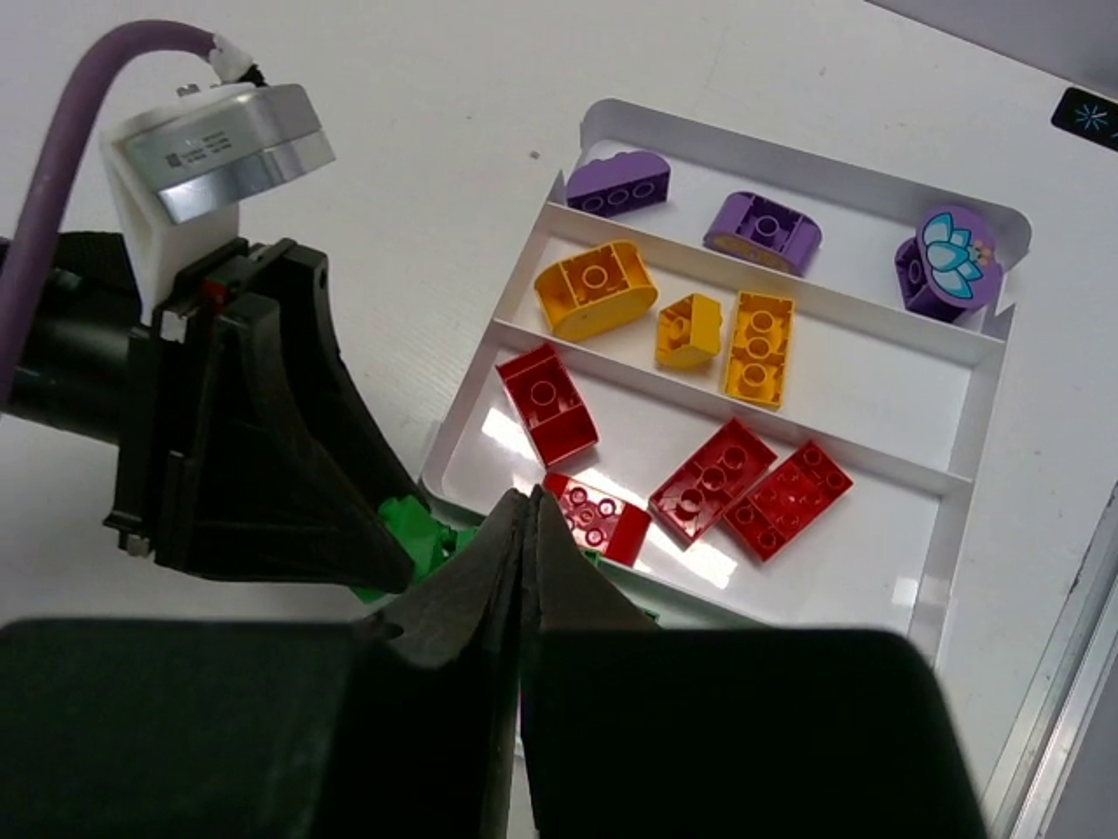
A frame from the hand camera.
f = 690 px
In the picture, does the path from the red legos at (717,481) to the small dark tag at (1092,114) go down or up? up
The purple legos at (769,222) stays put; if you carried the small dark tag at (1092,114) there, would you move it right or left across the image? left
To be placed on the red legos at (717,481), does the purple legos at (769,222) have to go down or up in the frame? down
